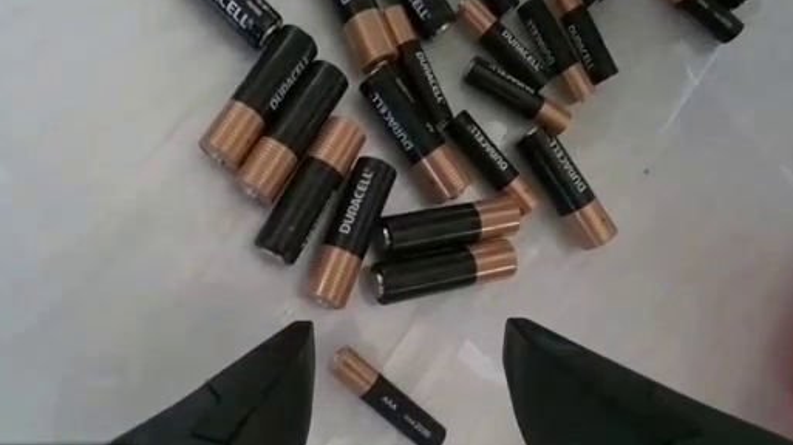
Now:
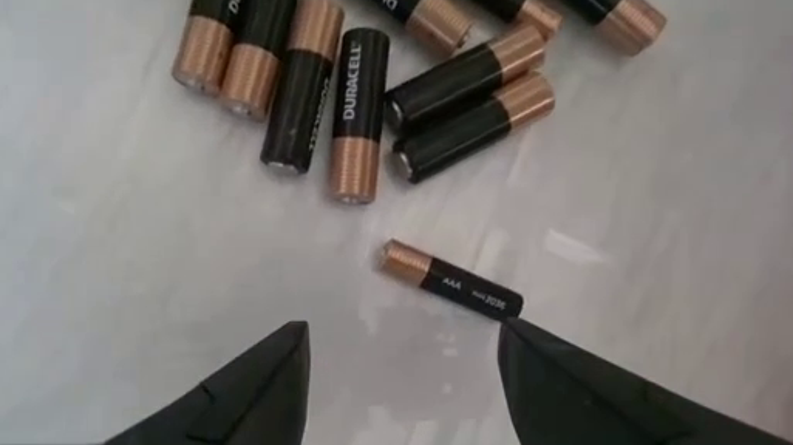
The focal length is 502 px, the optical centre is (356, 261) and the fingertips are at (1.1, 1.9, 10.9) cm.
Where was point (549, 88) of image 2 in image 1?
[515, 257]
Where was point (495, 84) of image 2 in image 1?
[473, 239]
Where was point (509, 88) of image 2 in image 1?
[483, 246]
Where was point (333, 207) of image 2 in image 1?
[304, 302]
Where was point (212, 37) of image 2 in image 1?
[245, 123]
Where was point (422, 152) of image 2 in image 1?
[397, 278]
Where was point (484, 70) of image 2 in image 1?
[467, 225]
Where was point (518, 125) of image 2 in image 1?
[482, 280]
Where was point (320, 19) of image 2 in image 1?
[345, 138]
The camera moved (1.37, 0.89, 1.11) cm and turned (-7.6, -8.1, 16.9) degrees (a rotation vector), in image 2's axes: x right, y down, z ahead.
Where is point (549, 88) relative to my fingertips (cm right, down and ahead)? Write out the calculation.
Match in image 1: (515, 257)
Lens distortion: small
Corrected for the turn = (515, 257) rotated by (7.6, 8.1, -16.9) degrees = (581, 128)
Disparity in y = 128 - 88 = 40 px
Pixels from centre = 128 - 261 = -133 px
Depth = (focal length × move down - pixels from centre × move ahead) / disparity = (502 × 0.89 - (-133) × 1.11) / 40 = (446.78 - (-147.63)) / 40 = 594.41 / 40 = 14.9 cm
Right of the camera = (x - centre x) × depth / focal length = (549 - 356) × 14.9 / 502 = 5.7 cm
Down from the camera = (y - centre y) × depth / focal length = (88 - 261) × 14.9 / 502 = -5.1 cm
From the fingertips = (right, down, depth) - fingertips = (5.7, -5.1, 14.9) - (1.1, 1.9, 10.9) = (4.6, -7.0, 4.0) cm
Would closing now pinch that exact spot? no
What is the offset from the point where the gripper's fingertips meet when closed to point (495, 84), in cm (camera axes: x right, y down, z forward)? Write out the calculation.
Match in image 1: (473, 239)
Lens distortion: small
Corrected for the turn = (473, 239) rotated by (7.6, 8.1, -16.9) degrees = (531, 124)
Disparity in y = 124 - 84 = 40 px
Pixels from centre = 124 - 261 = -137 px
Depth = (focal length × move down - pixels from centre × move ahead) / disparity = (502 × 0.89 - (-137) × 1.11) / 40 = (446.78 - (-152.07)) / 40 = 598.85 / 40 = 15.0 cm
Right of the camera = (x - centre x) × depth / focal length = (495 - 356) × 15.0 / 502 = 4.2 cm
Down from the camera = (y - centre y) × depth / focal length = (84 - 261) × 15.0 / 502 = -5.3 cm
From the fingertips = (right, down, depth) - fingertips = (4.2, -5.3, 15.0) - (1.1, 1.9, 10.9) = (3.1, -7.2, 4.1) cm
Would closing now pinch that exact spot? no
